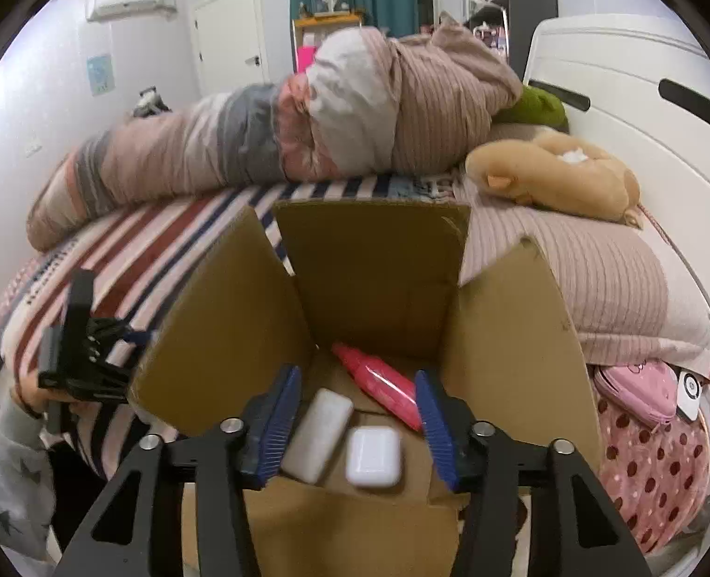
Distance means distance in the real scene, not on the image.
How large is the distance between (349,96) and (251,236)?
41.9 centimetres

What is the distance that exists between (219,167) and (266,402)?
0.657 m

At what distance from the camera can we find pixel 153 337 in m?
0.322

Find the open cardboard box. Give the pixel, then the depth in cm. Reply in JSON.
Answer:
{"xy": [373, 280], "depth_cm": 22.4}

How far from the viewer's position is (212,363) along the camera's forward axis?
0.143 metres

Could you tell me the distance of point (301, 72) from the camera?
1.774 feet

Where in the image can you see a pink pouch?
(634, 392)

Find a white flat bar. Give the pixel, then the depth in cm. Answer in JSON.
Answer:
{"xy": [317, 434], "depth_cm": 22.1}

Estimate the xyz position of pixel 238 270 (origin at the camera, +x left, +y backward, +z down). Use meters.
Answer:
(0.074, -0.173, -0.012)

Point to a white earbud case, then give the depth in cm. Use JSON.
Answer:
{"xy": [372, 455], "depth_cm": 19.2}

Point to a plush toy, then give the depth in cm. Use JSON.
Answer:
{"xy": [555, 173], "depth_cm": 31.8}

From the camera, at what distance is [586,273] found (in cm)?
23.7

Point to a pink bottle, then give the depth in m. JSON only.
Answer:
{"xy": [378, 382], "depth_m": 0.245}

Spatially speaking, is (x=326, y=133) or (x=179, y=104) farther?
(x=179, y=104)

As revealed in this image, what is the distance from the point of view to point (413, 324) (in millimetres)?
249

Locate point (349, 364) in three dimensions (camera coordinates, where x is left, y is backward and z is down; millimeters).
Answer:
(5, -271, 73)

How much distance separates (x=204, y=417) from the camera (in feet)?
0.424

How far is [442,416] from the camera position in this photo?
0.079 meters

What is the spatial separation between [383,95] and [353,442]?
0.532 m

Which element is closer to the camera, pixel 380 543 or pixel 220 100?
pixel 380 543

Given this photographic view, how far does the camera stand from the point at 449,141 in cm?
51.7

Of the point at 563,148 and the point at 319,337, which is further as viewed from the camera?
the point at 563,148

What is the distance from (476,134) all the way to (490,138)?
55mm
